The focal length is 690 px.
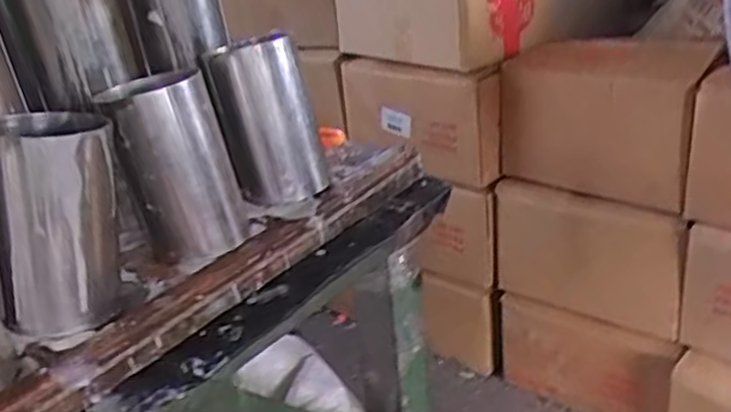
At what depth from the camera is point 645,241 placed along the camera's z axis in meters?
1.22

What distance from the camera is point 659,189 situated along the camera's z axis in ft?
3.94

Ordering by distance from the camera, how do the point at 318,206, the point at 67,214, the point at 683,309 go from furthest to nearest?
the point at 683,309, the point at 318,206, the point at 67,214

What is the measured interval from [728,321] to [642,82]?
1.314 ft

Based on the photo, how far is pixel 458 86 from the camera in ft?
4.13

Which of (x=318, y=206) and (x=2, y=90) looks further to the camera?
(x=318, y=206)

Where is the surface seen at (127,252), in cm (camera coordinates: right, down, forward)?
(-17.6, 3.4, 51.4)

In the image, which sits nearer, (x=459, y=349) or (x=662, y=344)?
(x=662, y=344)

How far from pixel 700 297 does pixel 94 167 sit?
958mm

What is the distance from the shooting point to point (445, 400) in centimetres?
139.6

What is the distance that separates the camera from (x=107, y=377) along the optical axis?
41.1 centimetres

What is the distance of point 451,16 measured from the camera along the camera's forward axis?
4.797 feet

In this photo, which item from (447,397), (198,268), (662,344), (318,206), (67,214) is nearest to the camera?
(67,214)

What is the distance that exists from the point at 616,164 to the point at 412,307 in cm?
68.6

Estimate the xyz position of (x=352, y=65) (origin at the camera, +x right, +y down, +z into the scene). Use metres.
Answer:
(-0.027, -0.301, 1.484)

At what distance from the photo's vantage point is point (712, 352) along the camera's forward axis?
1.05 metres

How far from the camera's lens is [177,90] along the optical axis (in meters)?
0.45

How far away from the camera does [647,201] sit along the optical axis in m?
1.21

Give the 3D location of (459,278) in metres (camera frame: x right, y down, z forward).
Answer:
(0.188, 0.145, 1.386)

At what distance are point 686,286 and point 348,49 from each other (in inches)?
32.30

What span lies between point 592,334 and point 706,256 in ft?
0.91

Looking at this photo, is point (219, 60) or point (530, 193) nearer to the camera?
point (219, 60)

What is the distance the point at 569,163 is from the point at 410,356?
0.66 metres
